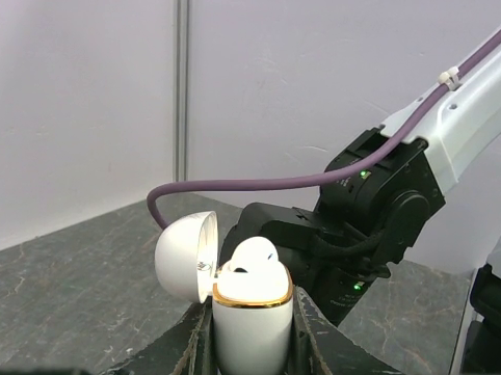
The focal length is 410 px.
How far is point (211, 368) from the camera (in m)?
0.104
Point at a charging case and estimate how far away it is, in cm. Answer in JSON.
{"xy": [253, 304], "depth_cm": 10.3}
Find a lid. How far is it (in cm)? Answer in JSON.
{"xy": [186, 249], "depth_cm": 10.8}
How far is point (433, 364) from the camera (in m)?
0.534
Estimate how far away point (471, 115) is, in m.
0.289
